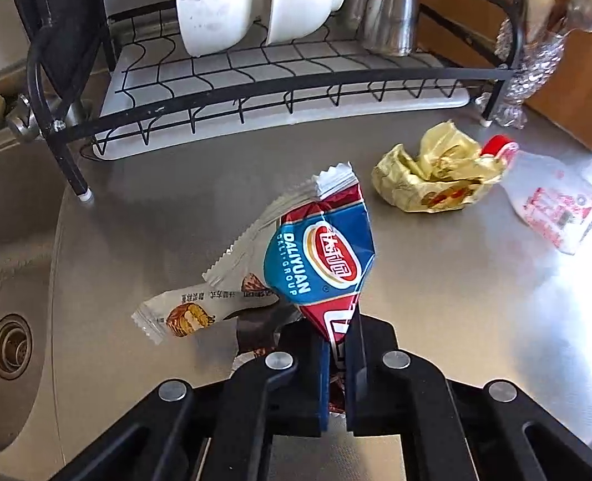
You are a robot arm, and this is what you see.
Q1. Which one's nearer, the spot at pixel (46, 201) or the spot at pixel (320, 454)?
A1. The spot at pixel (320, 454)

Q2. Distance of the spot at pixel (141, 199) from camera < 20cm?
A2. Nope

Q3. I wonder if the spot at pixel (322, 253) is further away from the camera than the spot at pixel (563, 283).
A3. Nope

